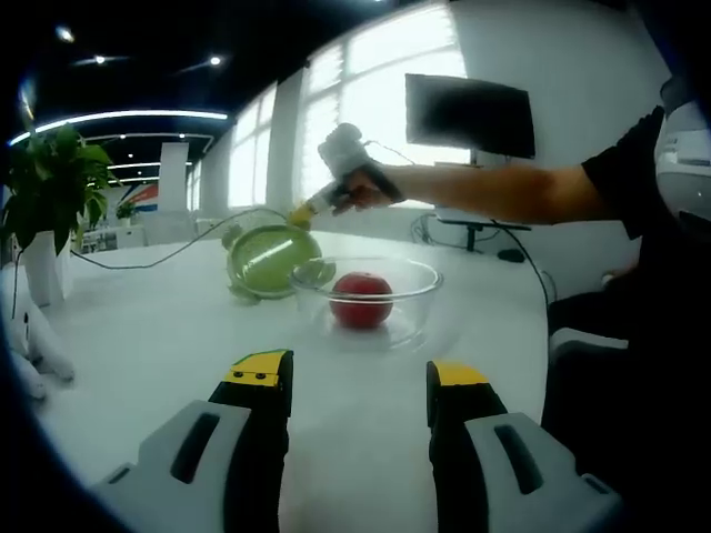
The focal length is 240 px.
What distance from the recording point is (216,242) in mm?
856

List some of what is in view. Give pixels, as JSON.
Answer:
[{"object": "clear glass bowl", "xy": [417, 280]}]

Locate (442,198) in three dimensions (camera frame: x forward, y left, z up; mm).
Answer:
(339, -122, 93)

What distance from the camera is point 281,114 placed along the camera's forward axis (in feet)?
8.175

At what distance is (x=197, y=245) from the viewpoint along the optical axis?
0.767 m

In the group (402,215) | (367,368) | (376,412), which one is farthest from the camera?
(402,215)

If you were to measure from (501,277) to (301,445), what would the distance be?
544 millimetres

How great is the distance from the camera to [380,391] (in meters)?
0.160

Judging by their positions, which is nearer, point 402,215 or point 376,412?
point 376,412

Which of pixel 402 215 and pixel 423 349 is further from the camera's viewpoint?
pixel 402 215

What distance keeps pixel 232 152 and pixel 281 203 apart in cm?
235.0

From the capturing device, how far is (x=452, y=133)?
2.847 ft

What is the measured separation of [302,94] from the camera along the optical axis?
2183mm

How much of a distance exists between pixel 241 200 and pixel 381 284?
3.788m

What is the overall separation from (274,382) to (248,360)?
22 millimetres

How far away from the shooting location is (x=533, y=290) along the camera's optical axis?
394mm

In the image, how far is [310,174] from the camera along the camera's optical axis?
7.125 feet

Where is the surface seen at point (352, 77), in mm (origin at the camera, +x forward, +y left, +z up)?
(1703, 98, 1684)
